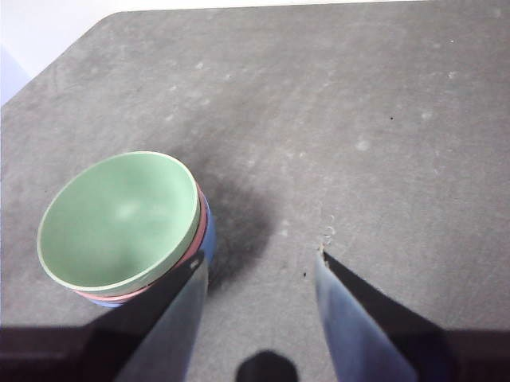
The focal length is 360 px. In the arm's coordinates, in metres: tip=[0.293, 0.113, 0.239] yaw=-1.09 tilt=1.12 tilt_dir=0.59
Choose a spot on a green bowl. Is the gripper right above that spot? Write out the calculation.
Green bowl: at (121, 223)
Spot straight below the gripper: below the picture
Gap right in the picture ≈ -0.203 m
Gap up in the picture ≈ 0.177 m
Picture right, in the arm's axes = (cos(yaw), sin(yaw)) = (cos(-1.09), sin(-1.09)) = (0.462, -0.887)
Picture up, in the arm's axes = (-sin(yaw), cos(yaw)) = (0.887, 0.462)
Move = gap right * picture right + gap up * picture up = -0.203 * (0.462, -0.887) + 0.177 * (0.887, 0.462) = (0.063, 0.262) m
New position = tip + move = (0.293, 0.113) + (0.063, 0.262) = (0.356, 0.375) m
Distance to move = sqrt(0.063^2 + 0.262^2) = 0.269 m
Lined up (within 0.02 m)? 0.269 >= 0.02, so no
